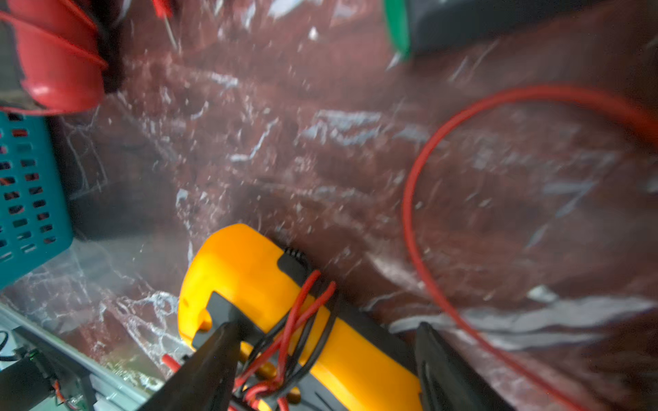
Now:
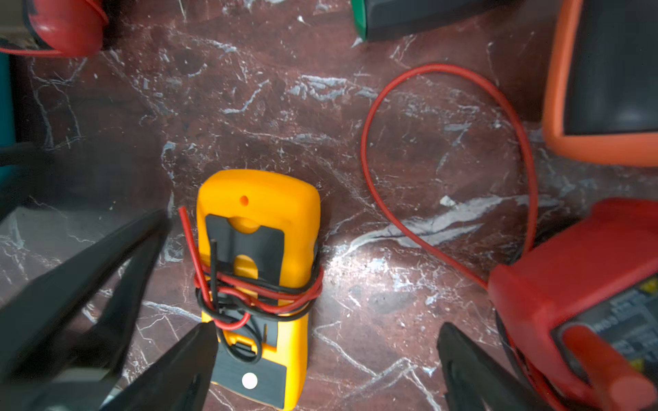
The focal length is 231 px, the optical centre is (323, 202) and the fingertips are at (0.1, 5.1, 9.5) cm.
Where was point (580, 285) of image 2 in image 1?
out of view
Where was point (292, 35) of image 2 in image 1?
[303, 58]
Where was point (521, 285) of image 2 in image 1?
out of view
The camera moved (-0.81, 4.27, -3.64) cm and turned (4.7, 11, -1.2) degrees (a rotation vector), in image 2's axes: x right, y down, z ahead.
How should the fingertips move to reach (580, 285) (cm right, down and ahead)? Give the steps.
Match in image 1: out of view, so can't triangulate
Depth by eye: about 8.4 cm
Right of the camera: about 9.4 cm
Down from the camera: about 2.8 cm
From the fingertips = (right, down, depth) - fingertips = (9.4, 2.8, 8.4) - (0.1, 5.1, 9.5) = (9.3, -2.3, -1.1) cm
Would closing now pinch that exact spot? no
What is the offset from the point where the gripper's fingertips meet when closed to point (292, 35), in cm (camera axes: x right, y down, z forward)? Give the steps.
Match in image 1: (303, 58)
Lens distortion: small, but non-square pixels can throw off triangulation
Depth by eye: about 13.8 cm
Right of the camera: about -1.9 cm
Down from the camera: about -9.3 cm
From the fingertips = (right, down, depth) - fingertips = (-1.9, -9.3, 13.8) - (0.1, 5.1, 9.5) = (-2.0, -14.4, 4.3) cm
Would closing now pinch that exact spot? no
